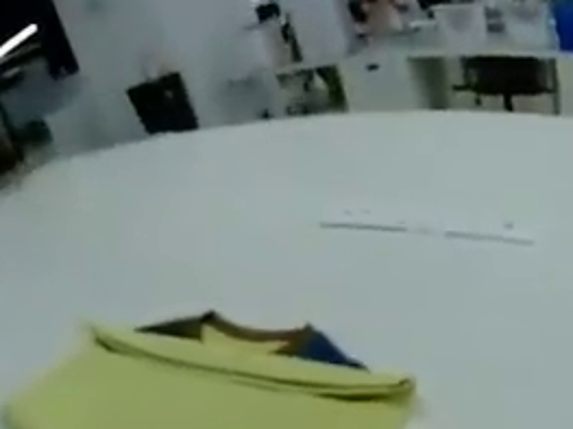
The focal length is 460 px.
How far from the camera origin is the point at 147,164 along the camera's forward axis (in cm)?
127.1

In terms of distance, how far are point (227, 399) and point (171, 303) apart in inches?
8.06

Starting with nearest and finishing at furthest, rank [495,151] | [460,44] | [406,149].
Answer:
[495,151]
[406,149]
[460,44]

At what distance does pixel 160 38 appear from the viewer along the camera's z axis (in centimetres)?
289.7

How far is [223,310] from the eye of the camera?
0.51 m

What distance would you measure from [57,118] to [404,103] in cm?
186.5

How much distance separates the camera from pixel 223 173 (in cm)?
99.0

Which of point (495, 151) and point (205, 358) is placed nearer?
point (205, 358)

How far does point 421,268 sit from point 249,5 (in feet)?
11.49

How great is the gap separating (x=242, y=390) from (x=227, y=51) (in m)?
3.20

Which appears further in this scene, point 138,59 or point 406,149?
point 138,59

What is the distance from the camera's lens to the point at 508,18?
6.743ft

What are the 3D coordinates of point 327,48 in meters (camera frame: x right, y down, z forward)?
(0.258, -0.966, 2.560)

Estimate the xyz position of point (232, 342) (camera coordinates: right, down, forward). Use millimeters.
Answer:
(-53, 127, 443)

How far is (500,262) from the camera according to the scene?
1.566 ft

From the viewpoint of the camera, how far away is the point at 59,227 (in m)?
0.98

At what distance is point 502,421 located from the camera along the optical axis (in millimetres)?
292

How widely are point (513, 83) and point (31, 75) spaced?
19.522 ft

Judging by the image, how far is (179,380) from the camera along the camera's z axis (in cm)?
40.3

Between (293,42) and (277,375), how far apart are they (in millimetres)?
2688

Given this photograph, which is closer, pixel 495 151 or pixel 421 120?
pixel 495 151

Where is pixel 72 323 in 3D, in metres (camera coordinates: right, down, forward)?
(-0.284, 0.138, 0.558)

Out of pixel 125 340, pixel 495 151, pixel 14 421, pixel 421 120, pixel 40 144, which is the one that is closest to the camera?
pixel 14 421
